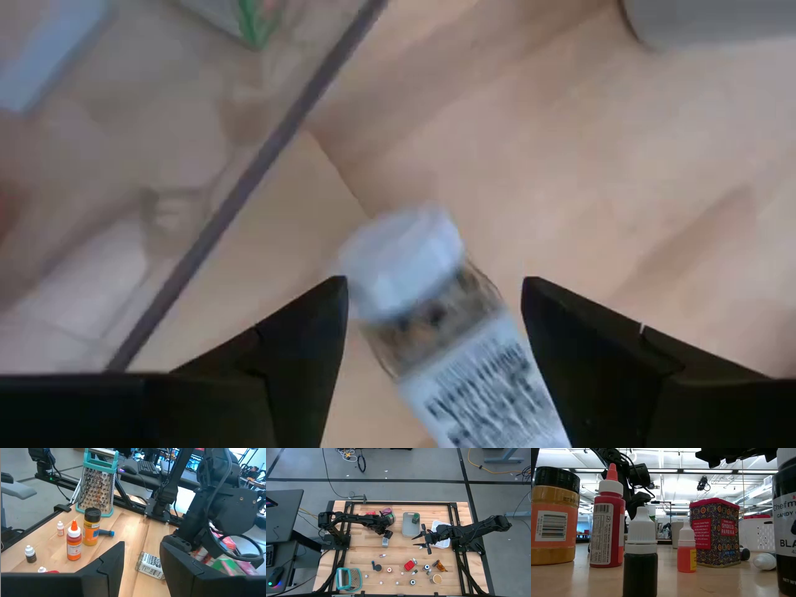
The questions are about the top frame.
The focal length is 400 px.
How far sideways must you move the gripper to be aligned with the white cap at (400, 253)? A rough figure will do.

Left: 10mm

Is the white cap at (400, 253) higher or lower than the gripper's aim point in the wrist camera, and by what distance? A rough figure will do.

Up: 4mm

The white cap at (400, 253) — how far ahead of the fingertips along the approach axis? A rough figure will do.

20mm

